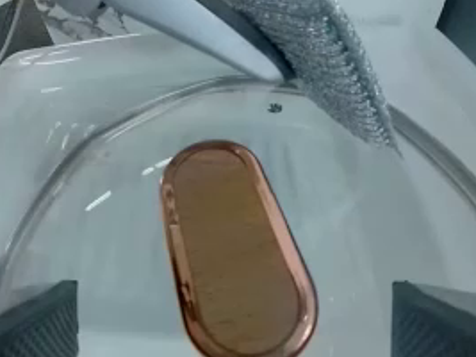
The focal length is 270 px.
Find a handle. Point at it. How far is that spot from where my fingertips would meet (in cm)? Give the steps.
Where the fingertips would meet: pixel (209, 280), depth ~ 10.7 cm
Handle: pixel (236, 252), depth ~ 7.3 cm
Ahead = object depth - fingertip depth = 7.3 - 10.7 = -3.4 cm
Right of the fingertips ~ 1.0 cm
Down from the fingertips ~ -2.5 cm
Distance = sqrt(ahead**2 + right**2 + down**2) = sqrt((-3.4)**2 + 1.0**2 + (-2.5)**2) = 4.3 cm
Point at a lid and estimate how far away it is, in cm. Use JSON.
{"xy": [380, 227], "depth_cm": 15.4}
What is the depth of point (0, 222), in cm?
15.5
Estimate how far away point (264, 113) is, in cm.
21.6
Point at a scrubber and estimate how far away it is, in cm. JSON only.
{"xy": [336, 66], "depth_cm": 11.1}
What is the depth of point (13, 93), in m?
0.222
